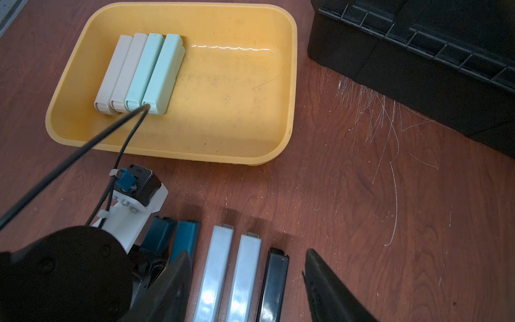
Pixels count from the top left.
Quick one: depth of the shallow yellow plastic storage tray, in cm? Roughly is fine. Say it as you would aloud.
thirty-one centimetres
What length does the teal bar at (158, 94) have, in cm? Roughly is fine. Say it as you would aloud.
fifteen centimetres
Give me the depth of the black toolbox. Answer in cm. Roughly is fine. Say it as you would aloud.
twenty-one centimetres
What depth would a depth sensor at the camera report for the teal bar at (158, 94), in cm? Roughly is fine. Say it as you would aloud.
thirty centimetres
